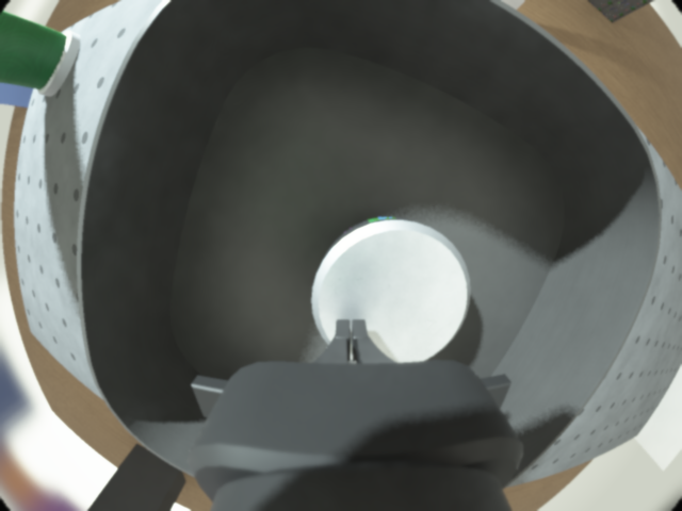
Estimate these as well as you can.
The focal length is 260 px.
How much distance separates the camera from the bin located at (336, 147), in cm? Roughly 14.4 centimetres
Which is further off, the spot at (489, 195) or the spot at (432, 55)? The spot at (489, 195)
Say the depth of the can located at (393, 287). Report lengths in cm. Roughly 12.4 centimetres
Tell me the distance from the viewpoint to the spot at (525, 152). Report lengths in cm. Roughly 13.7 centimetres
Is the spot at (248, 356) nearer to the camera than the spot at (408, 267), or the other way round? The spot at (408, 267)
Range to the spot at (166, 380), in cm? Roughly 15.0 centimetres
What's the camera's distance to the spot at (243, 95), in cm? Roughly 13.7 centimetres
